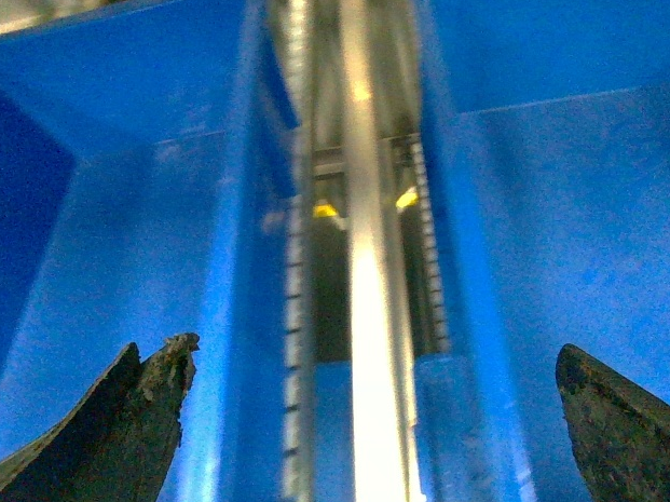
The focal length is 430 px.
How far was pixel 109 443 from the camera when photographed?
69mm

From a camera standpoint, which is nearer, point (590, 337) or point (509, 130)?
point (590, 337)

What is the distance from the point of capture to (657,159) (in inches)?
16.66

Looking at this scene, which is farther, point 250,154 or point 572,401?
point 250,154

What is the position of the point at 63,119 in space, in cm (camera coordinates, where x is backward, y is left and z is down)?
(-53.6, 34.0, -16.5)

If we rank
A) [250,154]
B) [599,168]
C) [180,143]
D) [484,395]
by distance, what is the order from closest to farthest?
[484,395]
[250,154]
[599,168]
[180,143]

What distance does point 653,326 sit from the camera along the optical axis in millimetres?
348

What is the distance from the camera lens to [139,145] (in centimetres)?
57.5

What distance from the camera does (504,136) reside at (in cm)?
47.0

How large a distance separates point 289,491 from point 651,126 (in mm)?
494

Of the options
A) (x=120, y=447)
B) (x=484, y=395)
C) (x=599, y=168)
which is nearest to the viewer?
(x=120, y=447)

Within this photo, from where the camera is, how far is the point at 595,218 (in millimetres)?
408

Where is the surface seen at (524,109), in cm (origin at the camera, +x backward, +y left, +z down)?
(-48.0, -21.2, -15.8)

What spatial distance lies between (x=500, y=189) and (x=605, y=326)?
0.164 meters

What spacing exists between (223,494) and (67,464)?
6.89 inches

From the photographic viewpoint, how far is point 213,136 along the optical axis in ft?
1.874

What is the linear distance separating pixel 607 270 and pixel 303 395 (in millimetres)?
297

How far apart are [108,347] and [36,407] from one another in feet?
0.289

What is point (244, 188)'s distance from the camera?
0.997ft

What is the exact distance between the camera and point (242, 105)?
345 millimetres

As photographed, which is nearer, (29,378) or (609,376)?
(609,376)

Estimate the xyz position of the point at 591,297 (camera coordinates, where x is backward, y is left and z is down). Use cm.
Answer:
(-37.2, -22.4, 4.1)

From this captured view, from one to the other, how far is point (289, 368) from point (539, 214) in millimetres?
285
